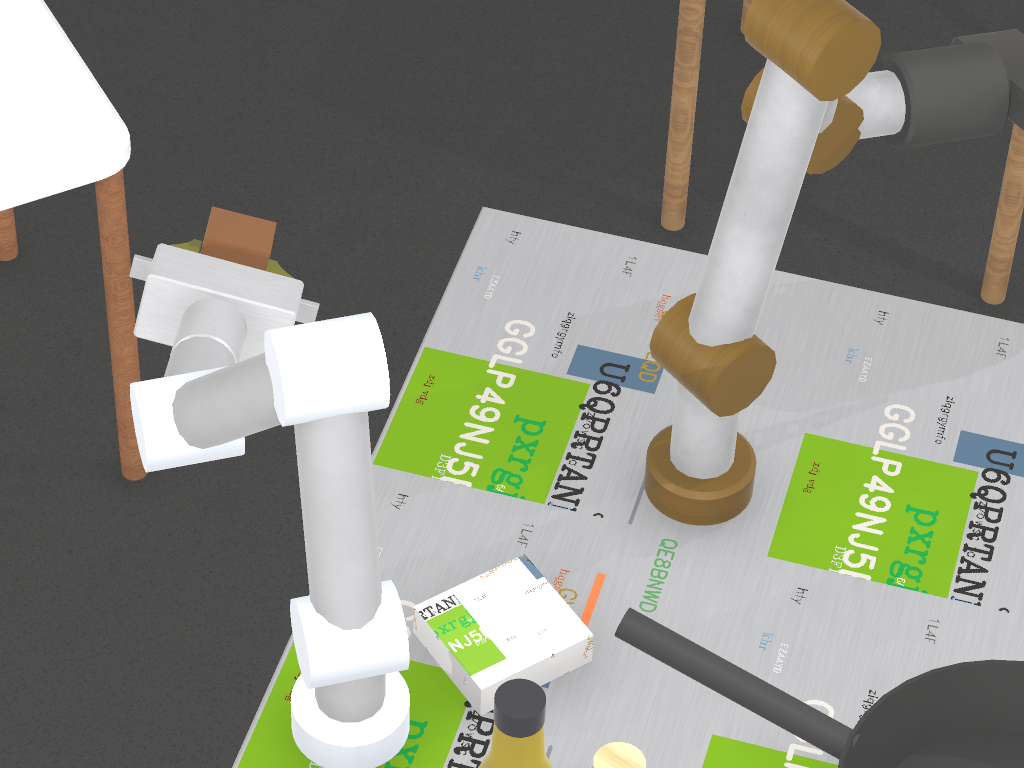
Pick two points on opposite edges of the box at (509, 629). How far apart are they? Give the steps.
True size ~ 9.6 cm
Opposite edges: (439, 664), (565, 602)
Apparent size = sqrt((565 - 439)**2 + (664 - 602)**2) = 140 px
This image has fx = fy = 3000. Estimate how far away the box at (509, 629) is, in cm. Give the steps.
Depth = focal length * true size / apparent size = 3000 * 9.6 / 140 = 205.7 cm
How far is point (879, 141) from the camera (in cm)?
362.1
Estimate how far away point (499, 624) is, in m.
2.029
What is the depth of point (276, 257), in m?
3.446
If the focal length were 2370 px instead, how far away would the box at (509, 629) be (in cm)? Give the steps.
Depth = focal length * true size / apparent size = 2370 * 9.6 / 140 = 162.5 cm
